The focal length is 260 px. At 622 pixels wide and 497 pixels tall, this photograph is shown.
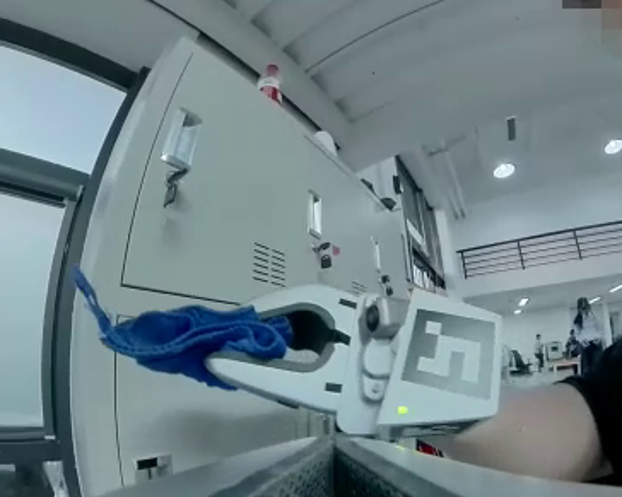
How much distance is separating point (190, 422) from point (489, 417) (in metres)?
0.291

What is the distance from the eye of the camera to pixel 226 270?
0.344m

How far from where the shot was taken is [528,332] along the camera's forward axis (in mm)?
3841

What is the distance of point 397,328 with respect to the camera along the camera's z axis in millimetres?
148

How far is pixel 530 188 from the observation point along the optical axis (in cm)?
423.6

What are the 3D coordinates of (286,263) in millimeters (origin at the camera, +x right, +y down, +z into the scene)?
(-42, 25, 441)

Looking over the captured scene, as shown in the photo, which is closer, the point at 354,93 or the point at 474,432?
the point at 474,432

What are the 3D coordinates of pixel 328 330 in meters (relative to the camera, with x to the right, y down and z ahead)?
(0.013, 0.060, 0.183)

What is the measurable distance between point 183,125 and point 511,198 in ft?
19.143

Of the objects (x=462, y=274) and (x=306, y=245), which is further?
(x=462, y=274)

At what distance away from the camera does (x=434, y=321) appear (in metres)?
0.143

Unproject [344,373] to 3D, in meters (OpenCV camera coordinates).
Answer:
(0.021, 0.080, 0.153)

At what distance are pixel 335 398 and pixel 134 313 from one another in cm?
22.3

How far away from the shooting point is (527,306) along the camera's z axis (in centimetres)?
407.5

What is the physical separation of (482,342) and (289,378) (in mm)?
123

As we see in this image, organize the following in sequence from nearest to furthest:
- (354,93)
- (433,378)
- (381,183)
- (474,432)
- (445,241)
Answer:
(433,378) < (474,432) < (354,93) < (381,183) < (445,241)

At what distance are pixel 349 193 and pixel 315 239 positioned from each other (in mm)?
248

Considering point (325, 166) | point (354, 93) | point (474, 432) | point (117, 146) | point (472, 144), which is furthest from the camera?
point (472, 144)

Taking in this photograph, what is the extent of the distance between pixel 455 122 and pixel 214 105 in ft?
5.080

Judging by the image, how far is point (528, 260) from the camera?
3.954 meters

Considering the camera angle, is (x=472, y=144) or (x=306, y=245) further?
(x=472, y=144)

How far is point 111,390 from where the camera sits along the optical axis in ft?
0.623

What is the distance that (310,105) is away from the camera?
1.543 metres
